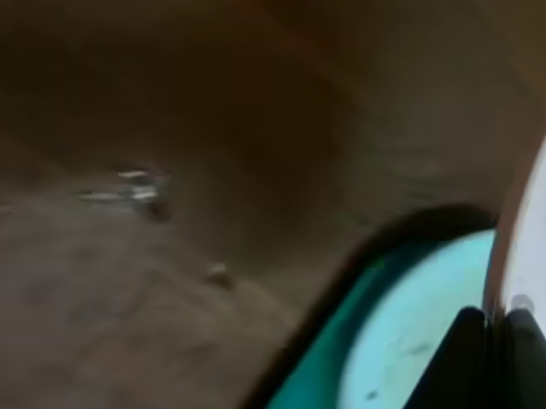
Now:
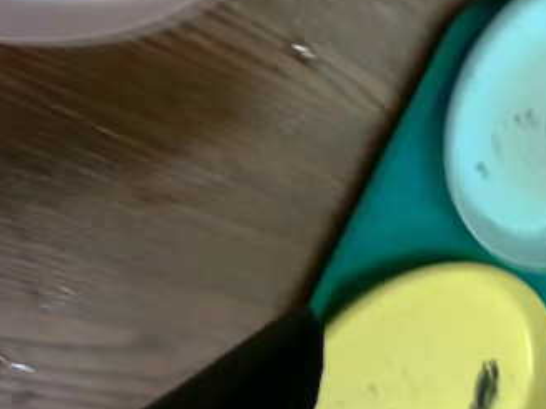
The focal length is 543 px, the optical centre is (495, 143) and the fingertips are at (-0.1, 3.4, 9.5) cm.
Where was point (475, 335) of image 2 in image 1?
out of view
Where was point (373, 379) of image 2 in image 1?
out of view
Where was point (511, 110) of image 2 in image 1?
[409, 345]
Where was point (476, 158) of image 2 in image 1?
[369, 389]
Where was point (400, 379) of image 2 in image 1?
out of view
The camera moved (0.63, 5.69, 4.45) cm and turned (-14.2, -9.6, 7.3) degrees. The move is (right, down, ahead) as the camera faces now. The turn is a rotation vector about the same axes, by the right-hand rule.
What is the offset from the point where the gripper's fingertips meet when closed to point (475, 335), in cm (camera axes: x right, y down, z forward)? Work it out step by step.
Same point in image 1: out of view, so can't triangulate
Depth ~ 34.1 cm
Right of the camera = (x - centre x) * depth / focal length = (475 - 495) * 34.1 / 543 = -1.3 cm
Down from the camera = (y - centre y) * depth / focal length = (335 - 143) * 34.1 / 543 = 12.1 cm
From the fingertips = (right, down, depth) - fingertips = (-1.3, 12.1, 34.1) - (-0.1, 3.4, 9.5) = (-1.2, 8.7, 24.6) cm
Between the fingers? no
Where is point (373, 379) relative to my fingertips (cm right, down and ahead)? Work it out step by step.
Same point in image 1: out of view, so can't triangulate
Depth ~ 31.1 cm
Right of the camera ~ -7.0 cm
Down from the camera ~ 13.7 cm
From the fingertips = (right, down, depth) - fingertips = (-7.0, 13.7, 31.1) - (-0.1, 3.4, 9.5) = (-6.9, 10.3, 21.6) cm
Between the fingers? no
